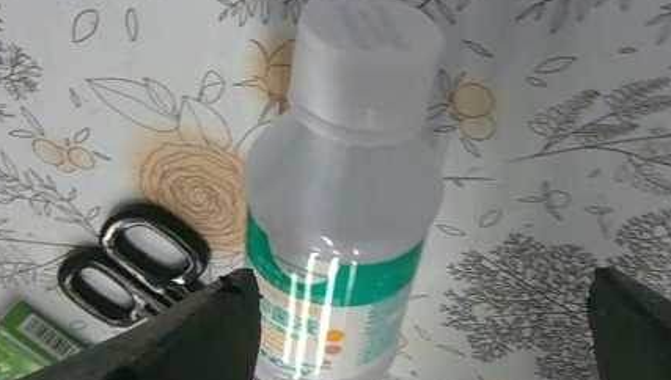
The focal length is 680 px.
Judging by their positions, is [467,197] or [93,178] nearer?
[467,197]

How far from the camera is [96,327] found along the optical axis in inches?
10.56

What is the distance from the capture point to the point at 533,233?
0.184 metres

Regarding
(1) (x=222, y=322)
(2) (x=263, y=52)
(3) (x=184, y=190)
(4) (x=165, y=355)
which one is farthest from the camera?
(3) (x=184, y=190)

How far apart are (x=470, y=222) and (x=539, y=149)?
0.103 ft

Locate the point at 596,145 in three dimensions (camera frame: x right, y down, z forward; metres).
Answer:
(0.065, -0.011, 0.162)

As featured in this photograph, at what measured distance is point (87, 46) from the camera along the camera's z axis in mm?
187

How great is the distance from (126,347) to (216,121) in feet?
0.320

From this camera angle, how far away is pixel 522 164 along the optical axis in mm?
171

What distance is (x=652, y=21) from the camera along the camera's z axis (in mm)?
139

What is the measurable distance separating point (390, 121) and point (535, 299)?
94 millimetres

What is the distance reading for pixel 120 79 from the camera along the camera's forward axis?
0.190 metres

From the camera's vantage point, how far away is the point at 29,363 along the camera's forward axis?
0.264 metres

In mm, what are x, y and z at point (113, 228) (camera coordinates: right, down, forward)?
(-67, 12, 220)

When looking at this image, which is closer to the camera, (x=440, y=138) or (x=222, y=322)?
(x=222, y=322)

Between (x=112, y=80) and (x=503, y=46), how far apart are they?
0.105 meters

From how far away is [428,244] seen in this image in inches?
7.77

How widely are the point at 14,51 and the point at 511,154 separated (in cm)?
13.5

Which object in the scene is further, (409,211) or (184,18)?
(184,18)

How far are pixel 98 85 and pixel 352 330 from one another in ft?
0.317

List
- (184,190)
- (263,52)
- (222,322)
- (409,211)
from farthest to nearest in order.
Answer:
1. (184,190)
2. (263,52)
3. (409,211)
4. (222,322)

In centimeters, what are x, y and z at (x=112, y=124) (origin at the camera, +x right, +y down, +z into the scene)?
(-6.2, -1.8, 20.1)

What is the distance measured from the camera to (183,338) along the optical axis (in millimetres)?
106
